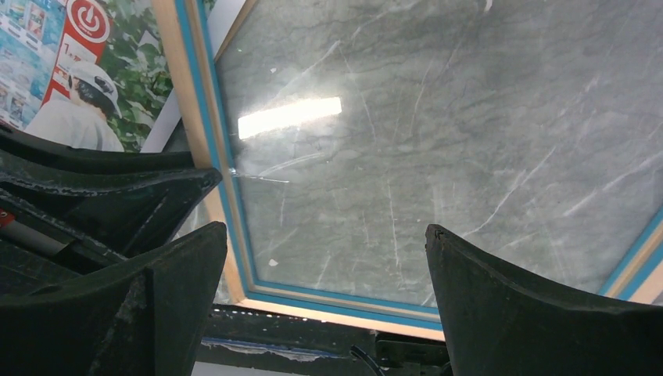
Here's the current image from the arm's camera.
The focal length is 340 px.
### The pane at 438,133 — depth?
approx. 22 centimetres

### The spot at pixel 382,59 — depth?
approx. 20 centimetres

### The spot at pixel 406,327 — depth?
approx. 32 centimetres

### The spot at pixel 315,338 — depth?
approx. 38 centimetres

### The spot at pixel 62,327 — depth?
approx. 6 centimetres

